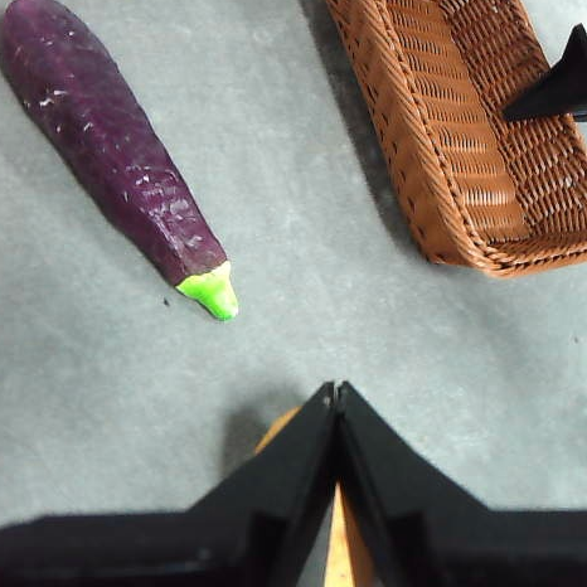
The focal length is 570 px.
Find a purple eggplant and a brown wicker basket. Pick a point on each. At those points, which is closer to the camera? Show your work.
Purple eggplant: pixel (113, 145), depth ~ 25.0 cm
Brown wicker basket: pixel (478, 132), depth ~ 48.4 cm
Comparison: 25.0 < 48.4
Answer: purple eggplant
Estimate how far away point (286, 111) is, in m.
0.365
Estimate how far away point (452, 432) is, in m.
0.351
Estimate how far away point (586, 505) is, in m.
0.402
